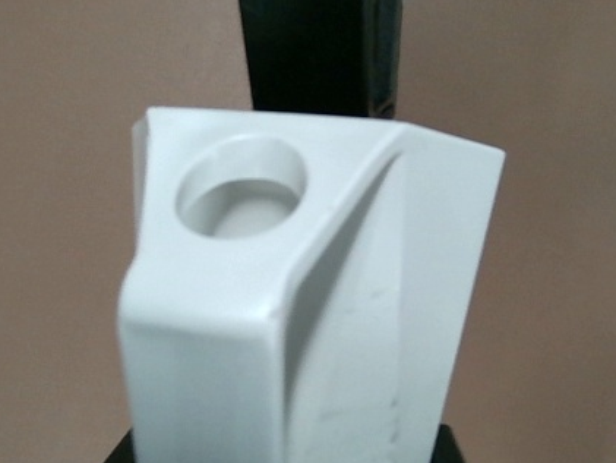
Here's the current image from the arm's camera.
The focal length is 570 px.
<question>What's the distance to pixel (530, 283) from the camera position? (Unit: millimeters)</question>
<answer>about 518 millimeters</answer>
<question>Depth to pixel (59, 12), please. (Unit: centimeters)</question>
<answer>about 50.8 centimeters</answer>
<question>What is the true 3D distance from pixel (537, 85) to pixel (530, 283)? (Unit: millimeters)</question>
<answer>about 188 millimeters</answer>
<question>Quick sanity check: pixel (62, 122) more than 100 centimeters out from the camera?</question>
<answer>nope</answer>
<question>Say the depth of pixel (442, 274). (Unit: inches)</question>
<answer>about 4.8 inches</answer>
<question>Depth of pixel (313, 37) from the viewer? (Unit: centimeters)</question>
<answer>about 15.2 centimeters</answer>
